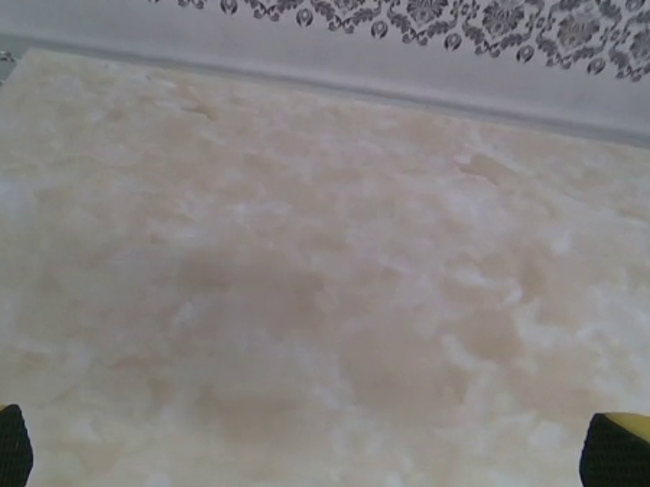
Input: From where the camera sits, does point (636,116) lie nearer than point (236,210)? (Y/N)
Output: N
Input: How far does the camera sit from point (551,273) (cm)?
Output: That's 37.6 cm.
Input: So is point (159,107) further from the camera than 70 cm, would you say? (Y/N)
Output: N
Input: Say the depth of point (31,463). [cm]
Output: Somewhere near 9.5 cm.
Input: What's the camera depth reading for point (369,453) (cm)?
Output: It's about 28.5 cm away.
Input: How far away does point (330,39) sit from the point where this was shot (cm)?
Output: I'd say 45.7 cm.
